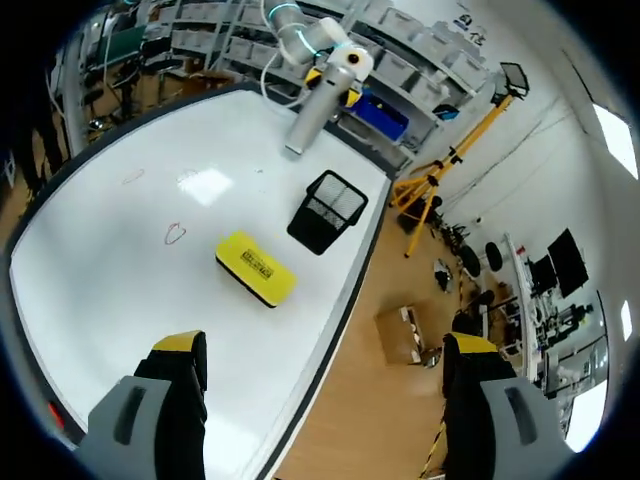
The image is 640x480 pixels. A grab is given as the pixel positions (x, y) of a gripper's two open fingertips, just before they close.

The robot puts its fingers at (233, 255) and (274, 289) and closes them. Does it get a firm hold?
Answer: No

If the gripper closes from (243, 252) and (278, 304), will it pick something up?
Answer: No

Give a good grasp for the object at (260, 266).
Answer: [[240, 301], [277, 256]]

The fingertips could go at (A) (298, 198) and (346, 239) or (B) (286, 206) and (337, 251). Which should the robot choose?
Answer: A

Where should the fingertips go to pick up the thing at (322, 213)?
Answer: [[296, 201], [349, 234]]

